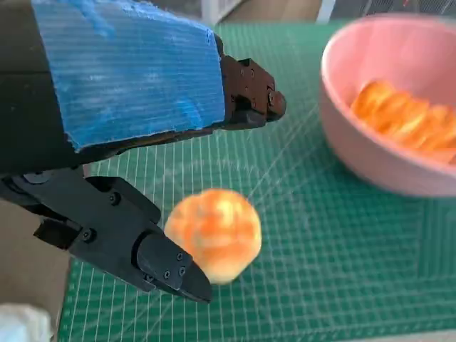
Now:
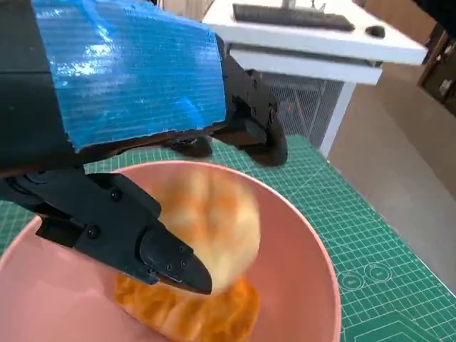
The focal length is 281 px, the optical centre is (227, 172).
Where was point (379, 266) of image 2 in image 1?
out of view
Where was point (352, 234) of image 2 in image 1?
out of view
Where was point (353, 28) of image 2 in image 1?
out of view
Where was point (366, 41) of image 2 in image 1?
out of view
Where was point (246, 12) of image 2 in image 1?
out of view
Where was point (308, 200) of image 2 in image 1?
out of view
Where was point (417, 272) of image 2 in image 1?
out of view
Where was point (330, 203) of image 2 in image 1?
out of view
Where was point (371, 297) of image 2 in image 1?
out of view
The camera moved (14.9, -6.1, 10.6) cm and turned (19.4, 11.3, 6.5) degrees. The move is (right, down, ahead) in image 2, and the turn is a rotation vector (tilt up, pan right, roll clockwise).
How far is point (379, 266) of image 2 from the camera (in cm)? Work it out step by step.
In image 1: out of view, so can't triangulate
Depth ≈ 29.4 cm
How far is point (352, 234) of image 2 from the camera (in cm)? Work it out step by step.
In image 1: out of view, so can't triangulate
Depth ≈ 32.6 cm
